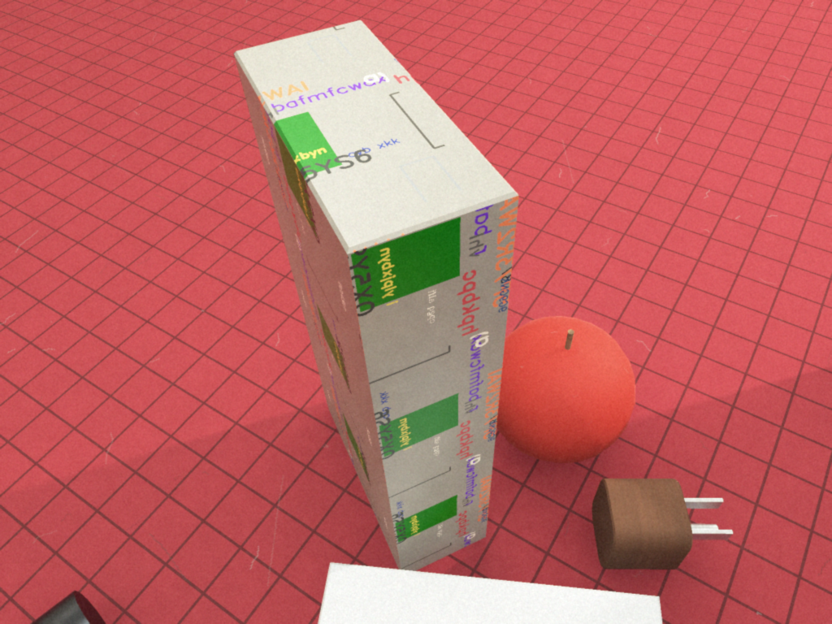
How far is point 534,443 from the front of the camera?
0.868ft

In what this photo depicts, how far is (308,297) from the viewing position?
22.2 cm

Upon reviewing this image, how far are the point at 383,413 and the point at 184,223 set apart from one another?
29.1cm

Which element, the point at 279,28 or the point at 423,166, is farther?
the point at 279,28

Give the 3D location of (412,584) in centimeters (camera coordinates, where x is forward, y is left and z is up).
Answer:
(23.1, 0.1, -9.7)

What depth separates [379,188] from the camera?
13.7 centimetres

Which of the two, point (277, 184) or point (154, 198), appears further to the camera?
point (154, 198)

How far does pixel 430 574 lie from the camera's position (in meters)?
0.23

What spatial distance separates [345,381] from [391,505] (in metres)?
0.04

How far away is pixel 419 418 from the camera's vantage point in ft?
0.59

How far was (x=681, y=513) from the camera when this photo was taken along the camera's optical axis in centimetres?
24.3

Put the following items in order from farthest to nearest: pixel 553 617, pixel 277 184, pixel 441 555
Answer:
pixel 441 555
pixel 553 617
pixel 277 184

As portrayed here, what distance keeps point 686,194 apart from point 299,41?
0.31m

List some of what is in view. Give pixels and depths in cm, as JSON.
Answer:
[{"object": "charger", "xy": [647, 523], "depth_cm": 24.1}]

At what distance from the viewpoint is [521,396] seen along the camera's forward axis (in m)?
0.26

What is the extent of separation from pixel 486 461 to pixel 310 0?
539 millimetres

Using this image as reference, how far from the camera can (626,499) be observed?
9.74 inches

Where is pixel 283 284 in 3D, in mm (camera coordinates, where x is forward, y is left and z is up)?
(374, 76, 16)
